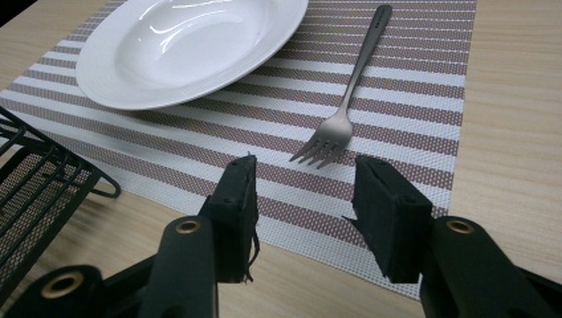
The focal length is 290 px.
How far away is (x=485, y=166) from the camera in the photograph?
0.157 metres

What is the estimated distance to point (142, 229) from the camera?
0.597 ft

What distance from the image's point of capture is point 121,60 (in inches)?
10.28

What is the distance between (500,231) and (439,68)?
0.390 ft

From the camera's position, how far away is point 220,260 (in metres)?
0.075

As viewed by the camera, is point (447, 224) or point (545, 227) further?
point (545, 227)

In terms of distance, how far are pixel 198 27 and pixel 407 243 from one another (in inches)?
11.59

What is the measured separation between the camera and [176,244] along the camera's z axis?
0.205 ft

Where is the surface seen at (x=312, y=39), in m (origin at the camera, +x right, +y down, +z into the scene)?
(0.028, -0.105, 0.253)

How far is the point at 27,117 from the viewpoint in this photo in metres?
0.284

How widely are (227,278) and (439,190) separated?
5.04 inches

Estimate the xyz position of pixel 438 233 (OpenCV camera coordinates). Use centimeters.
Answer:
(3.6, 1.7, 6.6)

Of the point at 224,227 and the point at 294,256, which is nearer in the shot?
the point at 224,227

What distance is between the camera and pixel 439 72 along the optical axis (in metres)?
0.201

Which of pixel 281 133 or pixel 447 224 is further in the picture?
pixel 281 133

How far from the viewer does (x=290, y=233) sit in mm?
160

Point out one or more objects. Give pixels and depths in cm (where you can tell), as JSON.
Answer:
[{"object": "basket", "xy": [32, 184]}, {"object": "fork", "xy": [343, 113], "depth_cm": 19.5}, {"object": "white plate", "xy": [186, 45], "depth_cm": 27.9}, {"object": "striped placemat", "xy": [411, 105], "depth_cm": 19.1}]

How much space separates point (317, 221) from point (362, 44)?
0.149 m
